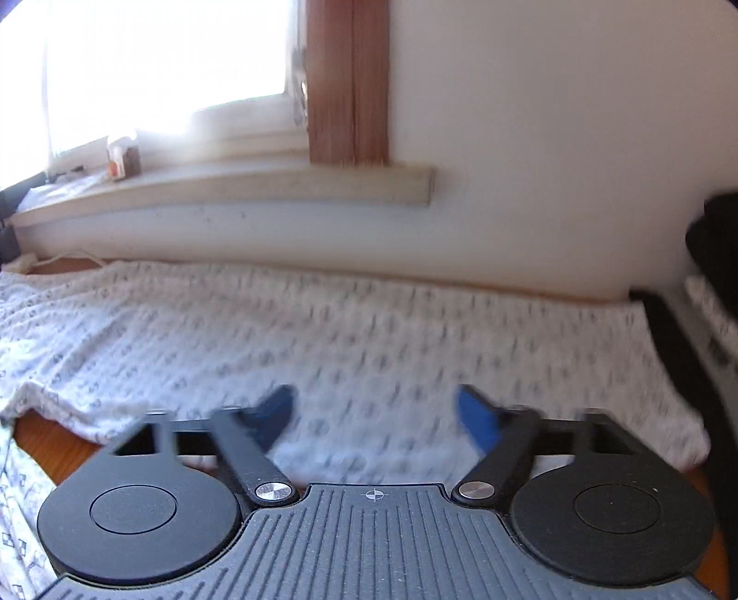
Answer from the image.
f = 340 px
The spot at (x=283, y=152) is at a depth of 36 centimetres.
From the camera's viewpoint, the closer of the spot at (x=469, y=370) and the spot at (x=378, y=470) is the spot at (x=378, y=470).
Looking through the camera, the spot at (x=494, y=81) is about 22 centimetres away.
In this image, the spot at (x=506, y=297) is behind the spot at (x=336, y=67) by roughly 6 centimetres.
